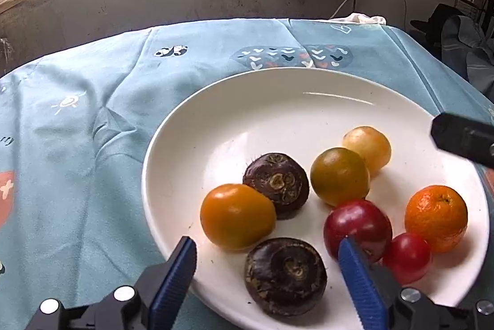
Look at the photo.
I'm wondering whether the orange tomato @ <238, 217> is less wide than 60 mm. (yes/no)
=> yes
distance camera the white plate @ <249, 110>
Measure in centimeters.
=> 24.7 cm
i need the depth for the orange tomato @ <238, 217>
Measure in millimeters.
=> 141 mm
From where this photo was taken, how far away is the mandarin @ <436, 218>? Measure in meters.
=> 0.141 m
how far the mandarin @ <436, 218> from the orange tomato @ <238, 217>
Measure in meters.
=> 0.118 m
